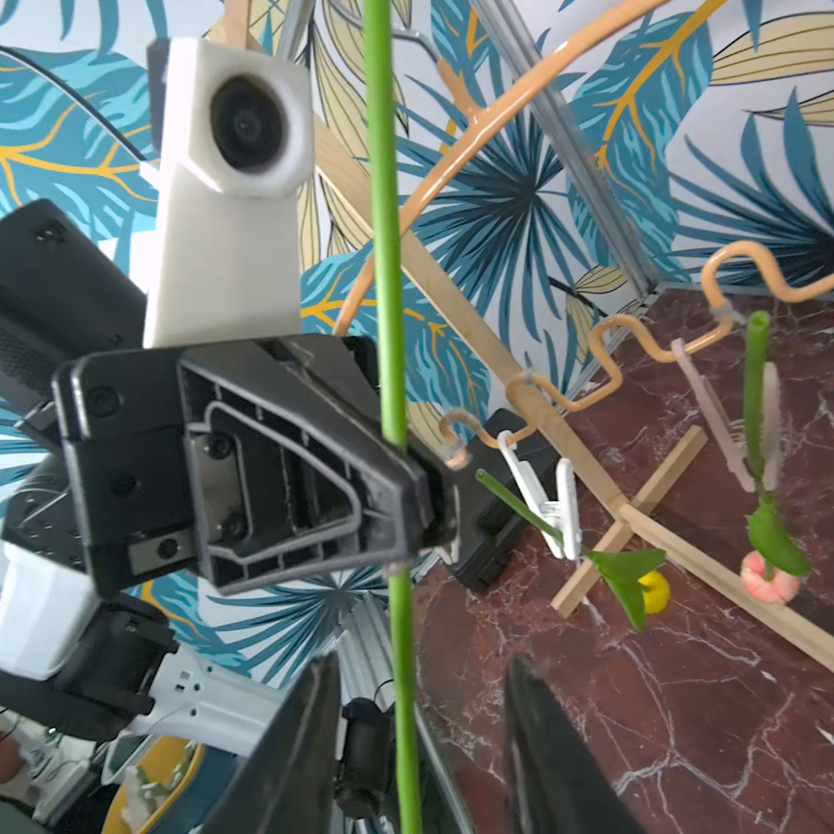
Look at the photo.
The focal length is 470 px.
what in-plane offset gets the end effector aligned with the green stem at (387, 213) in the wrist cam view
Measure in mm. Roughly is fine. left 6 millimetres and up 80 millimetres
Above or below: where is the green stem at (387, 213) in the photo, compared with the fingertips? above
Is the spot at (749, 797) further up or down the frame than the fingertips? down
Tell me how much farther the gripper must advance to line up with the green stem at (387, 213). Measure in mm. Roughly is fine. 29 millimetres
